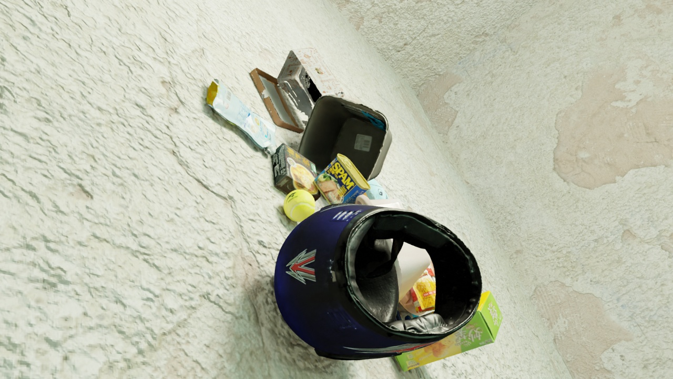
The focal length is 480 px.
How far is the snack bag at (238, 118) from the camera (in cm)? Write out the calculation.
Endpoints: (207, 89), (276, 147)
Real span ≈ 19.5 cm
Apparent span = √((276 − 207)² + (147 − 89)²) = 90 px
Depth = focal length × real span ÷ apparent span = 480 × 19.5 ÷ 90 = 104.0 cm
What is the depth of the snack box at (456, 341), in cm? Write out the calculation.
Endpoints: (401, 369), (495, 300)
Real span ≈ 24.8 cm
Apparent span = √((495 − 401)² + (369 − 300)²) = 117 px
Depth = focal length × real span ÷ apparent span = 480 × 24.8 ÷ 117 = 101.7 cm
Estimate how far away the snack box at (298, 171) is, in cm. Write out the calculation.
Endpoints: (285, 144), (285, 193)
Real span ≈ 11.1 cm
Apparent span = 193 − 144 = 49 px
Depth = focal length × real span ÷ apparent span = 480 × 11.1 ÷ 49 = 108.7 cm
